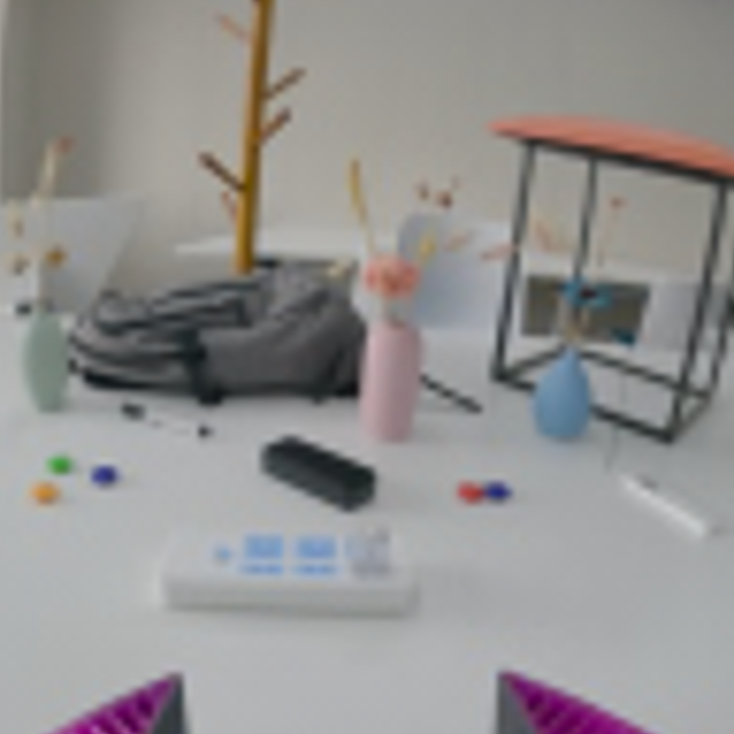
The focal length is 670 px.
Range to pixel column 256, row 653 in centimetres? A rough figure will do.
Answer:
47
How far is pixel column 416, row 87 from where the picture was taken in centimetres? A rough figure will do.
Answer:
290
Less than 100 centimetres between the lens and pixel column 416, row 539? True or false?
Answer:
true
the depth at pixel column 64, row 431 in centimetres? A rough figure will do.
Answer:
83
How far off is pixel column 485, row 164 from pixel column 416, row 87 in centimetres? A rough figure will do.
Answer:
48
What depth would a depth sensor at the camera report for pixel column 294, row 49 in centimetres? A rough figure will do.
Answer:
281
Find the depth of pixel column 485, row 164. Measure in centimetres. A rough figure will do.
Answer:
304
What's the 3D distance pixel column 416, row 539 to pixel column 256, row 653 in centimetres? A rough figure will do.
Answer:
24
